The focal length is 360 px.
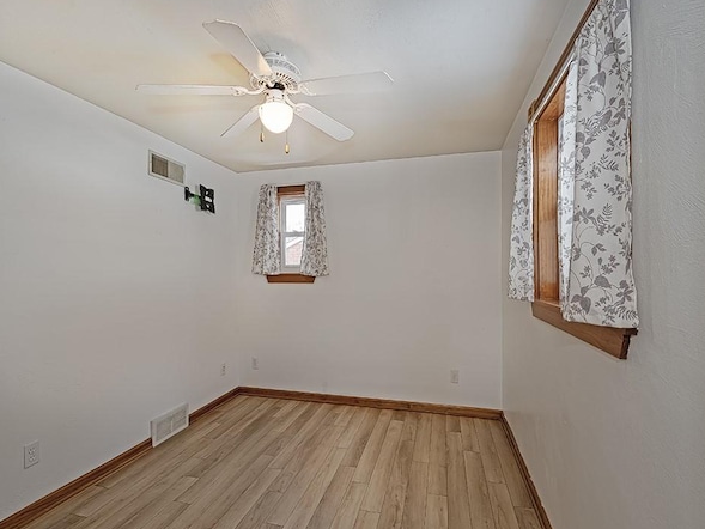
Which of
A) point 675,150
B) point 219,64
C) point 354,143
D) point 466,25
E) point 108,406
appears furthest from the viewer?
point 354,143

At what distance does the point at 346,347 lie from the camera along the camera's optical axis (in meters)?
3.49

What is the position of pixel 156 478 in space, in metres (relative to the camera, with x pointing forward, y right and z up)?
(2.26, -1.25, -1.36)

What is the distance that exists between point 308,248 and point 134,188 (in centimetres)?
150

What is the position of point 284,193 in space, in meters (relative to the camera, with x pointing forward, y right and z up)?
(3.71, -0.71, 0.74)

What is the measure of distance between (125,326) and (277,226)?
1.65m

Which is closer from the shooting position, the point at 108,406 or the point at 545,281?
the point at 545,281

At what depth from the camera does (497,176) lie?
3177 mm

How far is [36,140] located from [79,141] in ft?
0.82

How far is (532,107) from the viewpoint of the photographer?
192cm

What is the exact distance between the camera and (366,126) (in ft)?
8.52

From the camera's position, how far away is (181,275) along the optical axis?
9.92 feet

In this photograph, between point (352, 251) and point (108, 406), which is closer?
point (108, 406)

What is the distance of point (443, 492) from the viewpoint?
2.10 metres

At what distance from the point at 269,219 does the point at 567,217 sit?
2.84 meters

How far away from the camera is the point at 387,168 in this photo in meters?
3.42

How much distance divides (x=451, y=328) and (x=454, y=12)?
96.5 inches

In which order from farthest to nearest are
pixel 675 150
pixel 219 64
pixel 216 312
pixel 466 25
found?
pixel 216 312 → pixel 219 64 → pixel 466 25 → pixel 675 150

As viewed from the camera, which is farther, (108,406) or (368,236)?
(368,236)

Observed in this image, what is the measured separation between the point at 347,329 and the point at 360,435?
98 centimetres

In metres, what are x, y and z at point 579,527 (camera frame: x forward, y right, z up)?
(1.33, 0.86, -0.99)

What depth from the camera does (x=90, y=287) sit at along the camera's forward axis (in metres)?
2.25

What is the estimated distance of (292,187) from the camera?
366cm
